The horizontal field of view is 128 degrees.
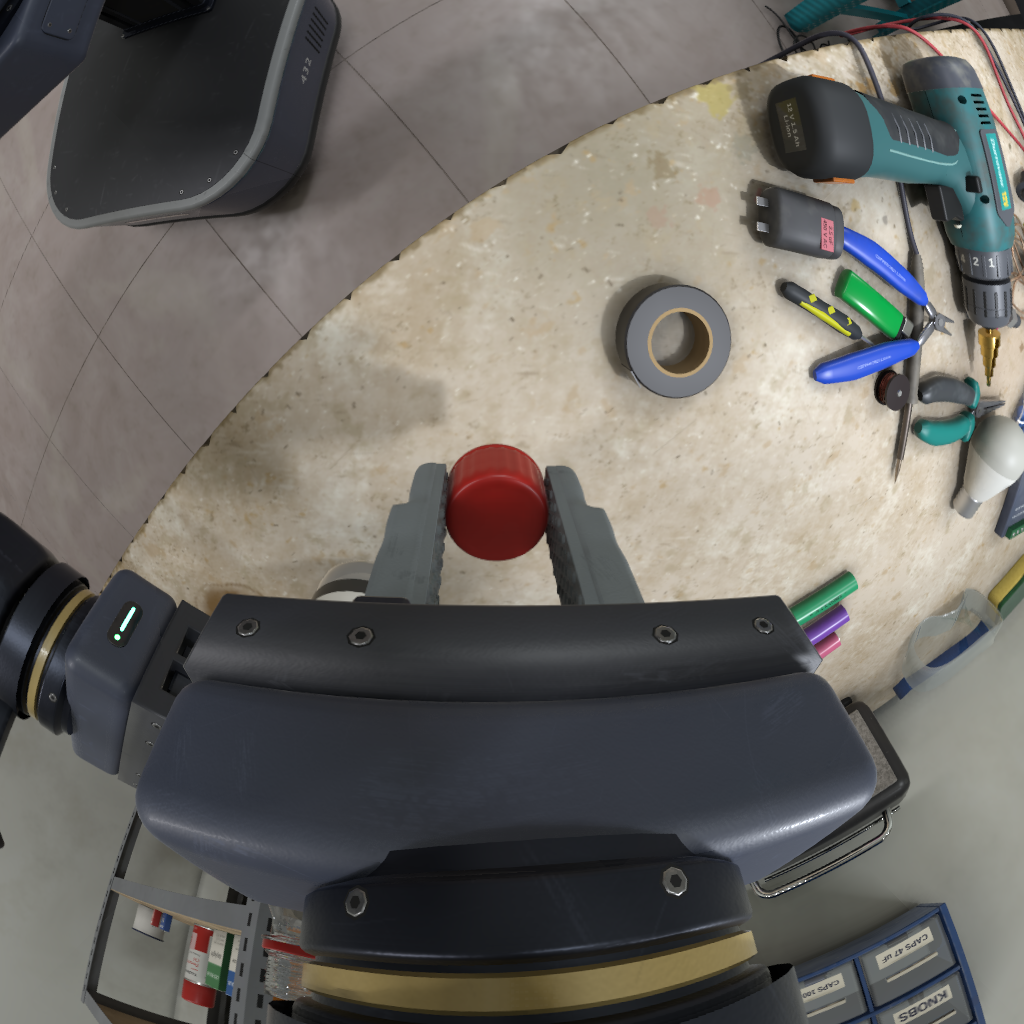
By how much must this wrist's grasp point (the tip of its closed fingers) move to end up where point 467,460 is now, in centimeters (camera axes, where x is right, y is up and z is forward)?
(-0.9, 0.9, -1.5)

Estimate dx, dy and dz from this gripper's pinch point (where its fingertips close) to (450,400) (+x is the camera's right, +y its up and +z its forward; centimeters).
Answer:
(-2.6, 4.9, 6.5)

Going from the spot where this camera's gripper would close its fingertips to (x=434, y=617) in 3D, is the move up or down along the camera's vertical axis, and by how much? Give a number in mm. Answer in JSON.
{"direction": "down", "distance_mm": 26}

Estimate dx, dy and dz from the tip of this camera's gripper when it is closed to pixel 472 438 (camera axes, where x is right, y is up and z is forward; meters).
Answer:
(-0.015, 0.031, 0.077)

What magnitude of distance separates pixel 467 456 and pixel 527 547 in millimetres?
36

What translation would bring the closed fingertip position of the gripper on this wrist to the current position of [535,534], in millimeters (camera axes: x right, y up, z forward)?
(14, -16, -16)

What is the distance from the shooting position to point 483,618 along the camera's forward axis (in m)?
0.075

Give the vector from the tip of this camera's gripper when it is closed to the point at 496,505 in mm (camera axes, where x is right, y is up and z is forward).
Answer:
(1, -6, -23)

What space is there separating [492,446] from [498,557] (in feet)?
0.122

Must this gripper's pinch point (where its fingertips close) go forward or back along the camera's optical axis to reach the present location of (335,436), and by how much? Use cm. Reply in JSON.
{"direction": "forward", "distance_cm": 7.1}

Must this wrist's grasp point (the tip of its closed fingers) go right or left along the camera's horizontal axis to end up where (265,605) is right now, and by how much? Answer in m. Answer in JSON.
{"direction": "left", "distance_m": 0.038}

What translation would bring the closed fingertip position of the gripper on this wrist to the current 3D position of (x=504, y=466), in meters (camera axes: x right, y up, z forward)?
(0.004, 0.006, -0.025)

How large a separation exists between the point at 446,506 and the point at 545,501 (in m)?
0.031

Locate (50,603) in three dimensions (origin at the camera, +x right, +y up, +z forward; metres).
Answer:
(-0.165, -0.033, 0.101)

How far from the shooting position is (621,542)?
28.1cm

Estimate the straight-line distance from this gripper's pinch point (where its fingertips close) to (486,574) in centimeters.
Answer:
13.4

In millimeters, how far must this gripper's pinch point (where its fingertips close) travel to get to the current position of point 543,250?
121

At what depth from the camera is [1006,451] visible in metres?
0.207

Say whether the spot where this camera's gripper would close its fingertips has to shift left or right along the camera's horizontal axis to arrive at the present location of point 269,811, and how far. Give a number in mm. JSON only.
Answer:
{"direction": "left", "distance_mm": 23}

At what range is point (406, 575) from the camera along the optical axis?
0.334 feet
